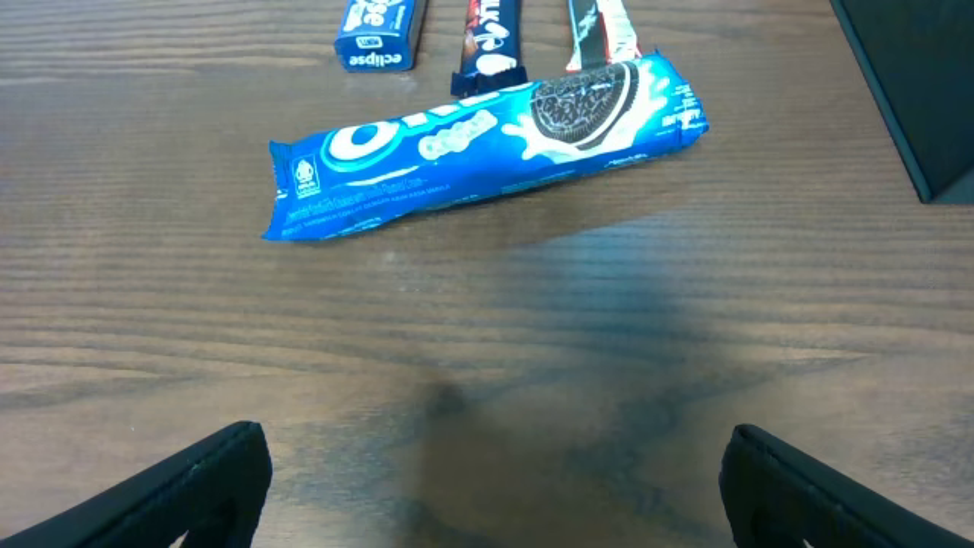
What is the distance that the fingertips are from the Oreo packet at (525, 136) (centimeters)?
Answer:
Approximately 13.2 cm.
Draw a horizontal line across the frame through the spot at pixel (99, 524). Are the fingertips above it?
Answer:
Yes.
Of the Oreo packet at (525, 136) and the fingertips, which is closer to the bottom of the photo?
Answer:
The fingertips.
